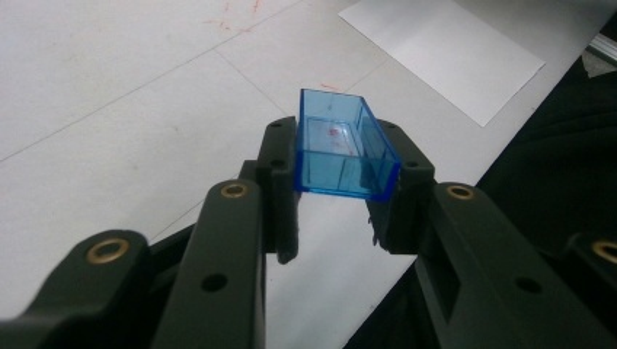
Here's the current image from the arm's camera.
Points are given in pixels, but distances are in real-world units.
- How far apart, point to point, are the spot at pixel (320, 50) and the spot at pixel (462, 252)?
- 21.1 cm
- Quick one: depth of the spot at pixel (511, 243)?
- 6.4 cm
- What's the difference between how far the spot at pixel (320, 50) is and how far the spot at pixel (462, 252) is from the camera?
- 17.8 cm
- ok so the spot at pixel (528, 125) and the spot at pixel (352, 291), which one is further away from the camera in this shot
- The spot at pixel (528, 125)
- The spot at pixel (528, 125) to the spot at pixel (511, 243), how far?
- 22.3 cm
- For this image, determine the depth of the spot at pixel (406, 124).
- 22.0 cm
